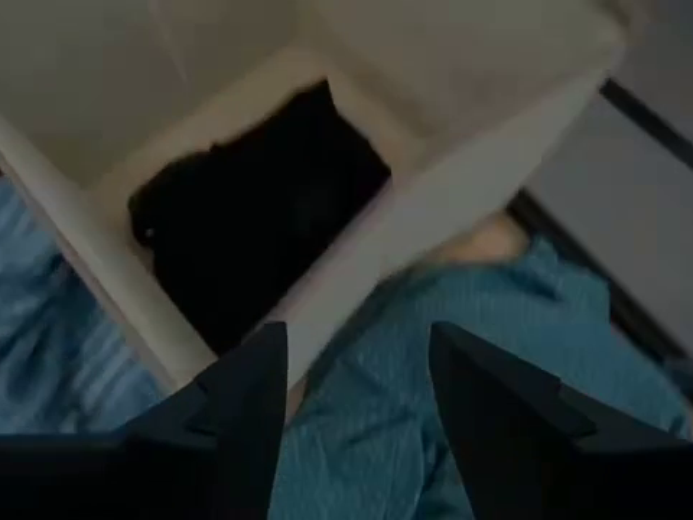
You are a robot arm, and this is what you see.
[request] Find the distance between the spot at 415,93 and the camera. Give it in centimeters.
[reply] Its depth is about 39.9 cm.
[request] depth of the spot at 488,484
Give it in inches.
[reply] That's 3.1 in.
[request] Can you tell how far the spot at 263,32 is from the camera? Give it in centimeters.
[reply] Approximately 43.7 cm.
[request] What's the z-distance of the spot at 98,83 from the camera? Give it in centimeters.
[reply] Close to 35.2 cm.
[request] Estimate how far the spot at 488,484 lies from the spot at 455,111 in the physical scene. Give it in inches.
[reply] 13.4 in or so.
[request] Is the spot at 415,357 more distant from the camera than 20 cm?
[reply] Yes
